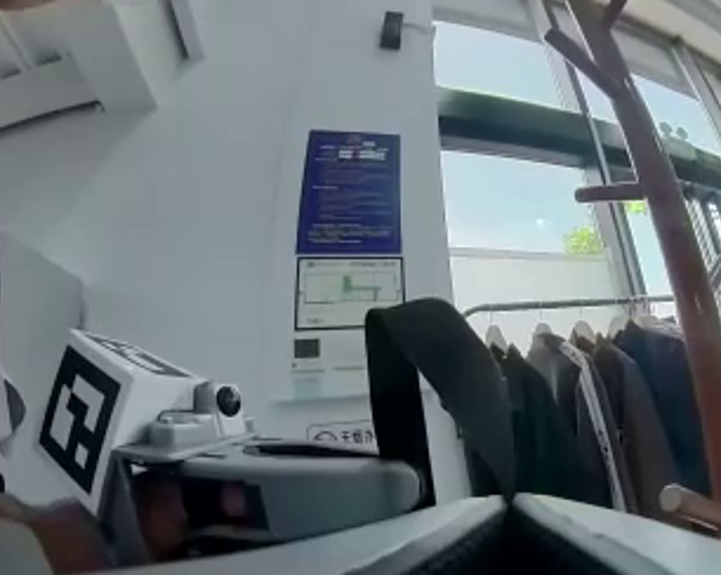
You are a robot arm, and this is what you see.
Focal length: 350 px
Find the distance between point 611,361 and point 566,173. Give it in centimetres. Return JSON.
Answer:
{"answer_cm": 128}
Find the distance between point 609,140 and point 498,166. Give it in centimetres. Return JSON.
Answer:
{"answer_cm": 70}
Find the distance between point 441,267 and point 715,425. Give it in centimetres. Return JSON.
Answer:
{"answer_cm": 91}
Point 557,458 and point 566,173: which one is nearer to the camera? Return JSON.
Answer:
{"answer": "point 557,458"}
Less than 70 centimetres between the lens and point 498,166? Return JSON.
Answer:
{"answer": false}
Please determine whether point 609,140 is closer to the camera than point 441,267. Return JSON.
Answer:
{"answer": false}
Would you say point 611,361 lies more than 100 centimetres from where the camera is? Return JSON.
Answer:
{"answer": false}
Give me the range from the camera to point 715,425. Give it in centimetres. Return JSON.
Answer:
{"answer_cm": 15}
